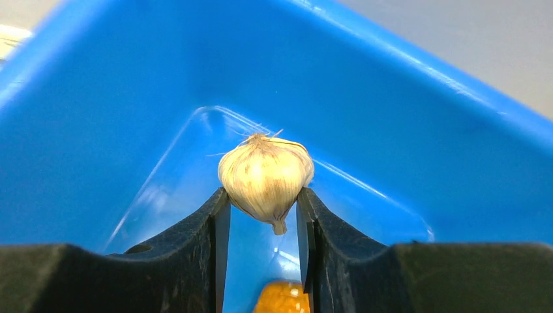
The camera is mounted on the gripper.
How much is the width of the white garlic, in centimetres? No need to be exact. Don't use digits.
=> Four centimetres.
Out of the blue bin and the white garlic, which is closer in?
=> The white garlic.
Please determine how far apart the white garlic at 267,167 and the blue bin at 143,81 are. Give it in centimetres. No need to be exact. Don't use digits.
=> Eleven centimetres.
